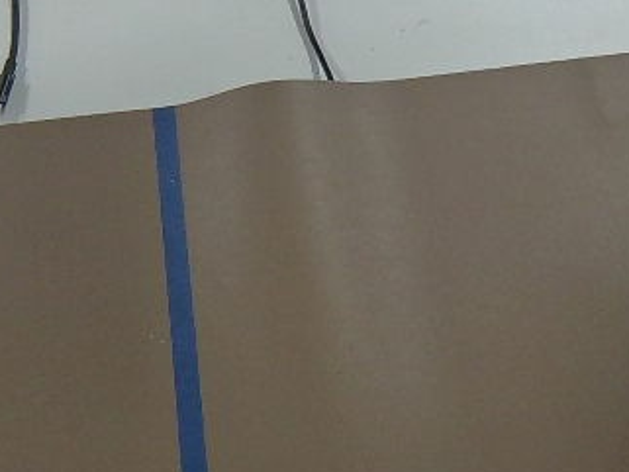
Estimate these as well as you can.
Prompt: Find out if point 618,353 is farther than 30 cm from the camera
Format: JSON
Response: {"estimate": true}

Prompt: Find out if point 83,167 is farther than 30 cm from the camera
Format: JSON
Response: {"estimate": true}

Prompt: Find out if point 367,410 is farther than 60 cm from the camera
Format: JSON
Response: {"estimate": false}

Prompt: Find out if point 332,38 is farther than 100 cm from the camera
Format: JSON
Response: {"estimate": false}

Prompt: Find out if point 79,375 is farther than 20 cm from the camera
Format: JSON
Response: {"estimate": true}

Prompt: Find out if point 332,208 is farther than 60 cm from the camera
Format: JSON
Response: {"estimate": false}

